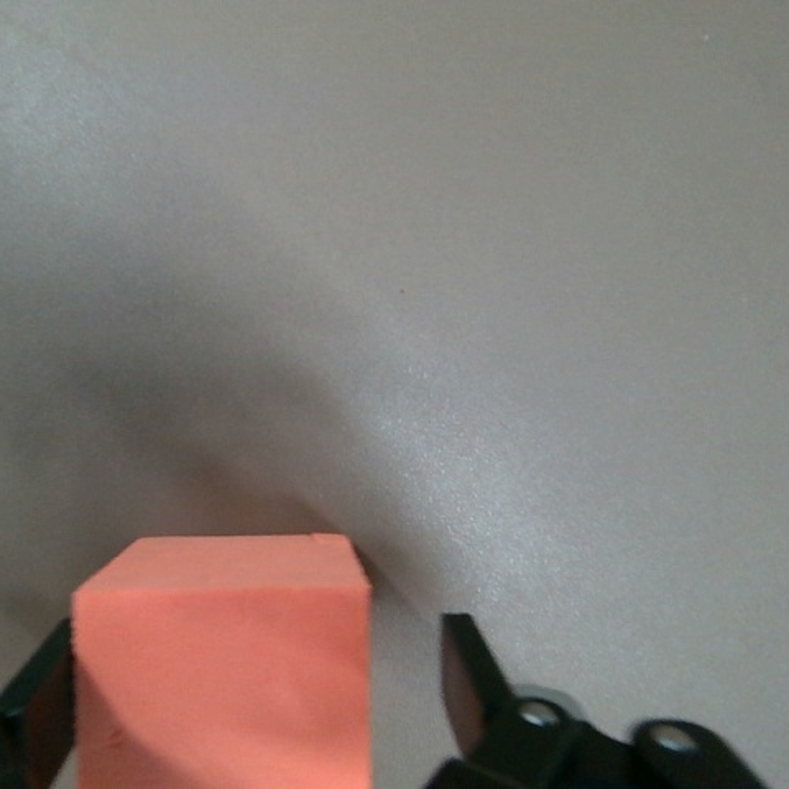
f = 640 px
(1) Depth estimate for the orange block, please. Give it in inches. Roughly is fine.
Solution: ~5 inches
